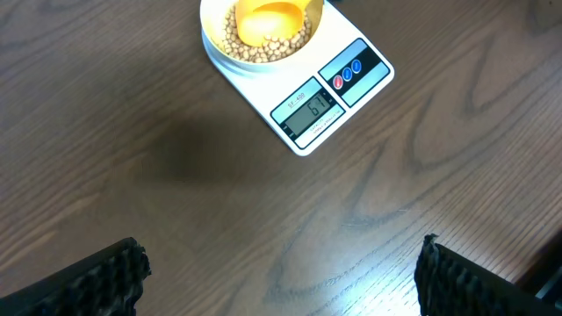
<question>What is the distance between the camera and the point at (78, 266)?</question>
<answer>2.7 in.</answer>
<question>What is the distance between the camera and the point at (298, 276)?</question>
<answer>11.9 in.</answer>
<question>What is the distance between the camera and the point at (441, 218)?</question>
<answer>12.2 in.</answer>
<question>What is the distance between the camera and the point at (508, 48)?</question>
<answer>13.6 in.</answer>
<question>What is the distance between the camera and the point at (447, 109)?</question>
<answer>13.1 in.</answer>
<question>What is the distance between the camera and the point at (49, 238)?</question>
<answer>12.4 in.</answer>
